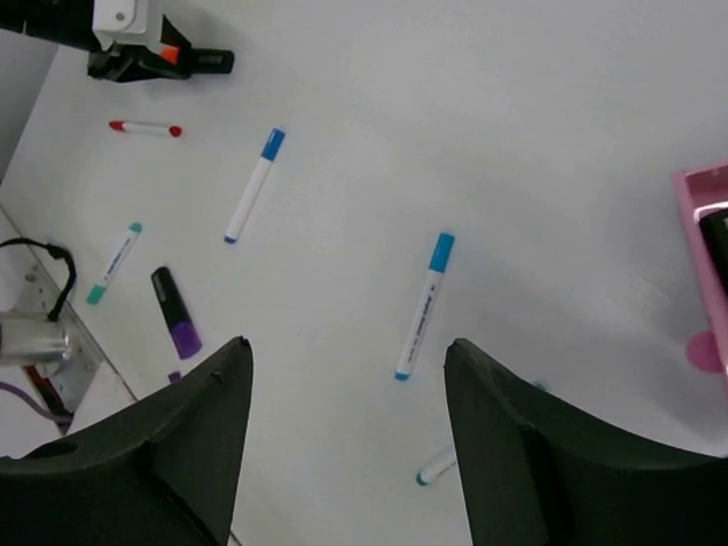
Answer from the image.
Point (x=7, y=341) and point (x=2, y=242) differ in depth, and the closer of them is point (x=7, y=341).
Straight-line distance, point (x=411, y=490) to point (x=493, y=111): thirty centimetres.
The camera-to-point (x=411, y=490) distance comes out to forty-one centimetres.
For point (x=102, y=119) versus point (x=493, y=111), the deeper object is point (x=102, y=119).
